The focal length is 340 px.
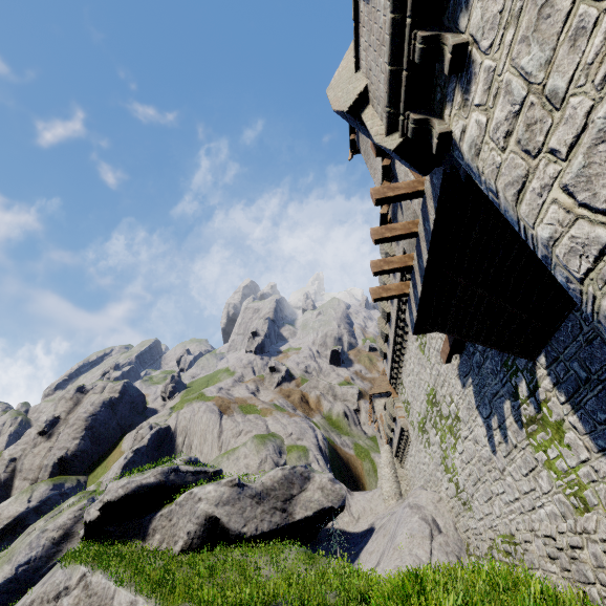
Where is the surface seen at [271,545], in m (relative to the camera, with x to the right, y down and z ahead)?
(-2.20, 16.35, 23.18)

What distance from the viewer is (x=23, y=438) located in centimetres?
5669

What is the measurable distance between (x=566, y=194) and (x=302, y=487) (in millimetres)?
30471

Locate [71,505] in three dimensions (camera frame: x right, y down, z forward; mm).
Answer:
(-24542, 21454, 35669)

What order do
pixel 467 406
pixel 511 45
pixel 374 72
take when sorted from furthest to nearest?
pixel 467 406, pixel 374 72, pixel 511 45

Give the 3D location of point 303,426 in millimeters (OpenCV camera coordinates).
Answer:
(-10, 18146, 50250)

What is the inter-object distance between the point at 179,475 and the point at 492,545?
21.3 metres

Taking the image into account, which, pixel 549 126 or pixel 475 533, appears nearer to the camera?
pixel 549 126

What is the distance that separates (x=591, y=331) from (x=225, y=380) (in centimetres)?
7303

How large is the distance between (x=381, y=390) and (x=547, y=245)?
41.9 metres

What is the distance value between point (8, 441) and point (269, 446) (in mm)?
64844

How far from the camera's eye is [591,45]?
2.32 m

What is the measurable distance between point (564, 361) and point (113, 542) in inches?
1166

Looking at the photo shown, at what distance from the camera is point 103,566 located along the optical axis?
63.9 ft

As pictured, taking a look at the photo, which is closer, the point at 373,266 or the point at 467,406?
the point at 373,266

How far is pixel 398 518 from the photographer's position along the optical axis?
78.3ft

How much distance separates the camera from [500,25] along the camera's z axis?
3.17m

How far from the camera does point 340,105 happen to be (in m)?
7.07

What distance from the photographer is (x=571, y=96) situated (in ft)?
8.41

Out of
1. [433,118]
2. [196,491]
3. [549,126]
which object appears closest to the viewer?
[549,126]

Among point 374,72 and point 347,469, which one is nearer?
point 374,72

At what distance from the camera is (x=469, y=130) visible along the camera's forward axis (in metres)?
4.09

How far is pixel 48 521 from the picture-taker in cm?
3206
